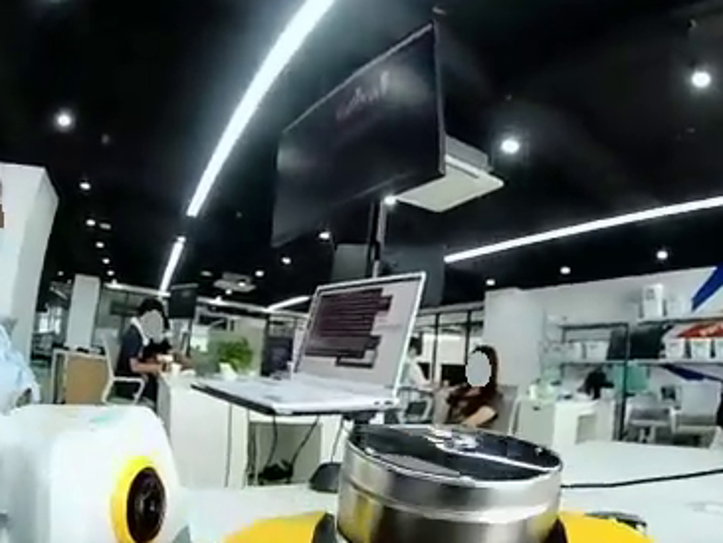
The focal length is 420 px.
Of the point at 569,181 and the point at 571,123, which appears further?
the point at 569,181

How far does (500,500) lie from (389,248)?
2.101 m

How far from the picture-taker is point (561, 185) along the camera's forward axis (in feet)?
12.533

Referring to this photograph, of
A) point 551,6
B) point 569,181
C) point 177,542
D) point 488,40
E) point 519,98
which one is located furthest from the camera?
point 569,181

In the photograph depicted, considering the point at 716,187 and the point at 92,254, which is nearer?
the point at 716,187

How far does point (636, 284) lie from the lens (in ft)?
15.577

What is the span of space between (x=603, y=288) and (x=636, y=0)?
429.9 centimetres

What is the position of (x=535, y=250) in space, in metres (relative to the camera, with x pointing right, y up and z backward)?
(2.326, 0.322, -5.305)

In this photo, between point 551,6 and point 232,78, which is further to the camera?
point 232,78

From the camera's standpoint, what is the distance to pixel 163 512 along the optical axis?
0.097 m

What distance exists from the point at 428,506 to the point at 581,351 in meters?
5.790

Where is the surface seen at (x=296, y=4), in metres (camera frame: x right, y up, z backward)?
(-0.496, 1.718, -2.287)

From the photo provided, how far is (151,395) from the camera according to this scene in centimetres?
310.2

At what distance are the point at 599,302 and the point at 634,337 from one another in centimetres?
203.0

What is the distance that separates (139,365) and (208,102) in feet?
7.425

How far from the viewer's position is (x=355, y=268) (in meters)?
2.159

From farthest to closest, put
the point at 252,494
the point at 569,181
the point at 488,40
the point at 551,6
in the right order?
the point at 569,181 > the point at 488,40 > the point at 551,6 > the point at 252,494

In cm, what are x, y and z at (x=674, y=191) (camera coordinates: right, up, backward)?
(306.7, 93.6, -330.5)

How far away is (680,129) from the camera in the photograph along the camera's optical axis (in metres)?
2.508

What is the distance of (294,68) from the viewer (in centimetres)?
292.4

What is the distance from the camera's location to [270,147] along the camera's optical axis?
155.98 inches

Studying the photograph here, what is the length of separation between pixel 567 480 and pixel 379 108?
0.778 metres

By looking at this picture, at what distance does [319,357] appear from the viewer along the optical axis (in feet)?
2.942
